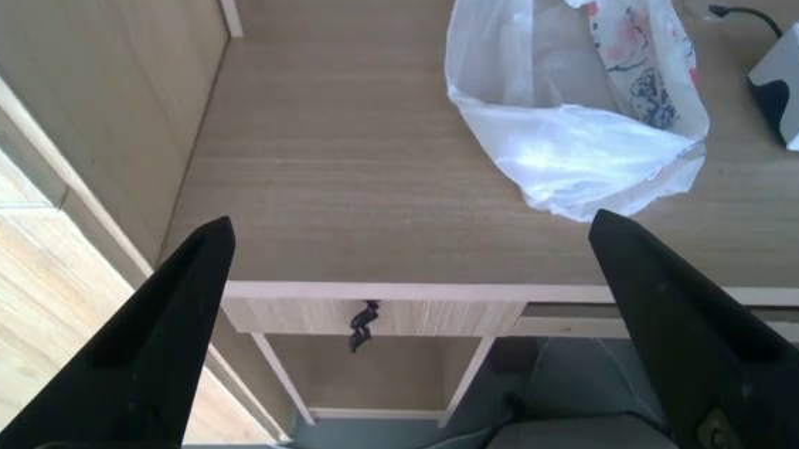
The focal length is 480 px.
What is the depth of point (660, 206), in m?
0.424
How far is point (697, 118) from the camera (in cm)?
38.8
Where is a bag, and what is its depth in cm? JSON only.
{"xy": [573, 75], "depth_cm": 51.4}
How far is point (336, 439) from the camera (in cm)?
101.0
